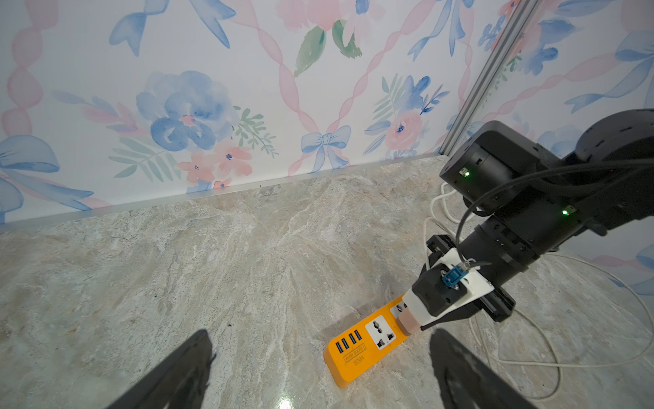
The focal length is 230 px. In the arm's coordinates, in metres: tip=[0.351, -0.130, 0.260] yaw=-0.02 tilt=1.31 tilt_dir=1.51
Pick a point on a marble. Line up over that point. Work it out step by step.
Marble: pixel (269, 266)
Going straight down, the gripper lands: below the image
Error right in the image ~ -0.057 m
Error up in the image ~ 0.195 m
Image right, in the arm's axes = (cos(yaw), sin(yaw)) = (cos(-0.02), sin(-0.02)) = (1.000, -0.020)
Image up, in the arm's axes = (-sin(yaw), cos(yaw)) = (0.020, 1.000)
Move = error right * image right + error up * image up = -0.057 * (1.000, -0.020) + 0.195 * (0.020, 1.000) = (-0.053, 0.196) m
Goal = tip + move = (0.351, -0.130) + (-0.053, 0.196) = (0.298, 0.066) m
Distance to move = sqrt((-0.053)**2 + 0.196**2) = 0.203 m
Lined up already (within 0.02 m)? 0.203 >= 0.02, so no
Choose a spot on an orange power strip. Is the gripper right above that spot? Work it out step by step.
Orange power strip: pixel (375, 335)
Going straight down, the gripper lands: below the image
Error right in the image ~ 0.108 m
Error up in the image ~ 0.088 m
Image right, in the arm's axes = (cos(yaw), sin(yaw)) = (cos(-0.02), sin(-0.02)) = (1.000, -0.020)
Image up, in the arm's axes = (-sin(yaw), cos(yaw)) = (0.020, 1.000)
Move = error right * image right + error up * image up = 0.108 * (1.000, -0.020) + 0.088 * (0.020, 1.000) = (0.110, 0.086) m
Goal = tip + move = (0.351, -0.130) + (0.110, 0.086) = (0.461, -0.044) m
Distance to move = sqrt(0.110**2 + 0.086**2) = 0.140 m
Lined up (within 0.02 m)? 0.140 >= 0.02, so no
